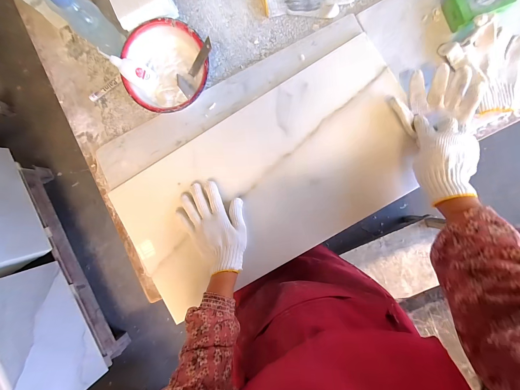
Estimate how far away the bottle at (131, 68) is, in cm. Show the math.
Edge pixels: (97, 49), (158, 85)
True size ≈ 13.7 cm
Size in the image = √((158 − 97)² + (85 − 49)²) = 71 px
Focal length ≈ 230 px
Depth = focal length × true size ÷ size in the image = 230 × 13.7 ÷ 71 = 44.4 cm
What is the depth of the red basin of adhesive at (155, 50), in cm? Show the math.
Edge pixels: (165, 17), (165, 113)
True size ≈ 19.0 cm
Size in the image = 113 − 17 = 96 px
Depth = focal length × true size ÷ size in the image = 230 × 19.0 ÷ 96 = 45.5 cm
